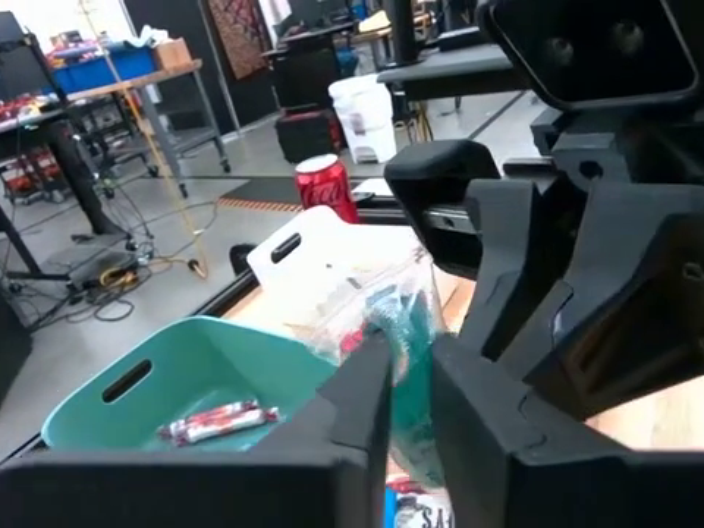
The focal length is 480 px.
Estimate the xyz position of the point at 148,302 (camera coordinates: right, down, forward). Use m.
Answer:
(-1.083, 0.208, 2.561)

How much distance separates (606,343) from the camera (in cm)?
11.7

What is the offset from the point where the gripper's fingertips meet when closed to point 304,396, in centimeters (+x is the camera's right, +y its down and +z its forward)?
(-5.1, 8.4, 26.3)

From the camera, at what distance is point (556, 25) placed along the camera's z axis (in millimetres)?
123

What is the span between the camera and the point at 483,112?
146.41 inches

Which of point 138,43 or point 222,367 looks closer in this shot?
point 222,367

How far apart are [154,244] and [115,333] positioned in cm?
105.0

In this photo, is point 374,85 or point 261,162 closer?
point 374,85

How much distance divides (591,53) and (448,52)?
96.1cm

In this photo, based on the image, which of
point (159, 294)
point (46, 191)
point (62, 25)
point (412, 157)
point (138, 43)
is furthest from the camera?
point (46, 191)

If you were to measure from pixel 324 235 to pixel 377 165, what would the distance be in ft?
10.43

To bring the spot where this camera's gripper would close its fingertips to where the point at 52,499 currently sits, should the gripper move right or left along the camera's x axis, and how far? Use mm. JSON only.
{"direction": "left", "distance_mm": 36}

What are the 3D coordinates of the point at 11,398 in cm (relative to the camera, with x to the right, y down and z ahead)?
(-146.8, 57.9, 206.5)

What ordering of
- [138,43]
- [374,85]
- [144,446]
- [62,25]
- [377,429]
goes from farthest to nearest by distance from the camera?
[62,25], [138,43], [374,85], [144,446], [377,429]

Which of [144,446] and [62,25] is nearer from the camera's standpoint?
[144,446]

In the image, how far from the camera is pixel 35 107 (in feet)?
9.19

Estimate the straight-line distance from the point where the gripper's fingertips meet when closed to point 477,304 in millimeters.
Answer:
32

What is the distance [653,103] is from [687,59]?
0.01 meters

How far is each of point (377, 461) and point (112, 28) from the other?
15.880 feet

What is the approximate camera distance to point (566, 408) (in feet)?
0.37

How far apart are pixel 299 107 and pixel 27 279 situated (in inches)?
95.38

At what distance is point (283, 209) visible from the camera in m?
3.30

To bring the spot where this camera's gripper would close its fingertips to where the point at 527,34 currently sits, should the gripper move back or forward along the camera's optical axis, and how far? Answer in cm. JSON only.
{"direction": "forward", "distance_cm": 2.0}

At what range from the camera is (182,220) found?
356.9 centimetres

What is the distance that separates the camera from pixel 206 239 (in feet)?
10.35

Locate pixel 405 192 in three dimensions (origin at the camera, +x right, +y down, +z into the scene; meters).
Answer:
(0.022, -0.029, 0.196)

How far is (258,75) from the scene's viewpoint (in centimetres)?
534.8
